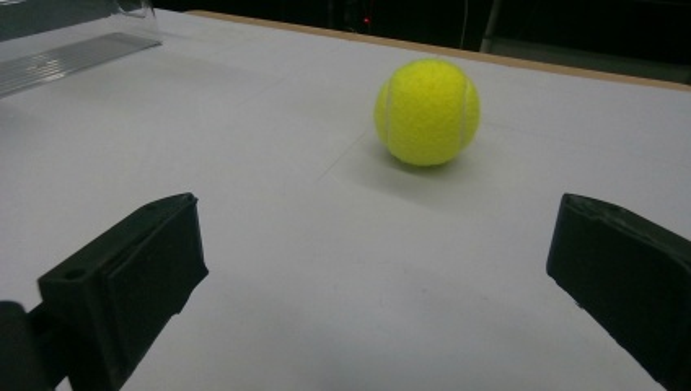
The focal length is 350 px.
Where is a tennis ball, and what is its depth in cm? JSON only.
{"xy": [427, 101], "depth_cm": 19.5}
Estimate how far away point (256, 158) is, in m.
0.24
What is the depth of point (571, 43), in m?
1.29
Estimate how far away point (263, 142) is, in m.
0.26
